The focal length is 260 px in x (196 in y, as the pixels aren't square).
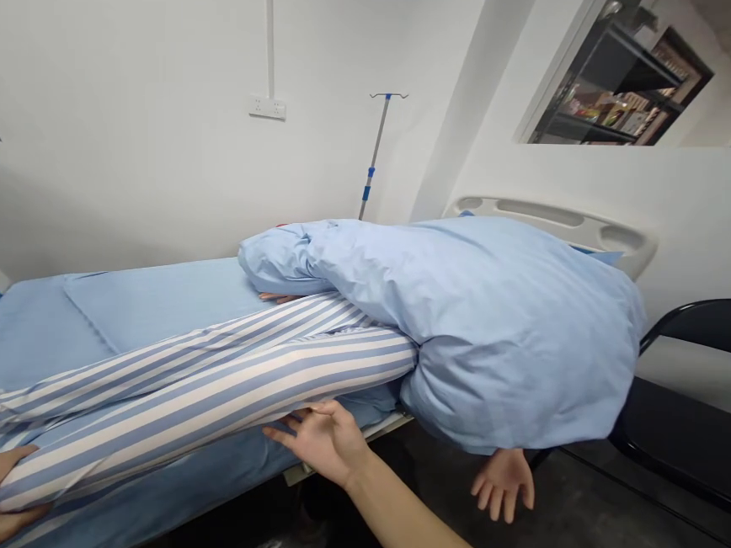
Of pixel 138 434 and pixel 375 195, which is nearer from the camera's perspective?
pixel 138 434

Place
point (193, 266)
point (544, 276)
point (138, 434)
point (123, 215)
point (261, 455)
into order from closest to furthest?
point (138, 434) < point (261, 455) < point (544, 276) < point (193, 266) < point (123, 215)

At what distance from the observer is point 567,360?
0.432 meters

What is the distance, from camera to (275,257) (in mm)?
695

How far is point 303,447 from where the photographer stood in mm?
304

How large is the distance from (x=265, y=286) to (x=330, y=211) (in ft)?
3.174

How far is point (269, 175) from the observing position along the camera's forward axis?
4.696 ft

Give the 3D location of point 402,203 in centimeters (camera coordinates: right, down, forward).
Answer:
(20.4, -54.9, 159.0)

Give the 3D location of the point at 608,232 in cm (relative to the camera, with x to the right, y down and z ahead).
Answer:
(98.3, -22.5, 121.9)

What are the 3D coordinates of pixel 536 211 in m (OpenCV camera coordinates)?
(0.768, -0.376, 1.314)

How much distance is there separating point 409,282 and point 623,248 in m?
1.182

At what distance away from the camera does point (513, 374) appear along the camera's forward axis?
16.33 inches

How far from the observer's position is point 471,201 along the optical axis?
5.074ft

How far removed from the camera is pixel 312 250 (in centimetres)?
65.5

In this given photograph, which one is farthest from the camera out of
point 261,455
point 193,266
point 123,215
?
point 123,215

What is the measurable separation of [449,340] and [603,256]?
33.33 inches

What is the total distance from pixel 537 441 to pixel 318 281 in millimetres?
561

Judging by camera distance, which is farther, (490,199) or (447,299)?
(490,199)

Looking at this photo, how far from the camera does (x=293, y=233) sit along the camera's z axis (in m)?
0.760

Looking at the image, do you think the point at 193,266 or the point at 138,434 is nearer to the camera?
the point at 138,434

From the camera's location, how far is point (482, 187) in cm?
145.9

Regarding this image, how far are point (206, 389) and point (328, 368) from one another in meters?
0.142

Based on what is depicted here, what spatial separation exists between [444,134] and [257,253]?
1.228 metres
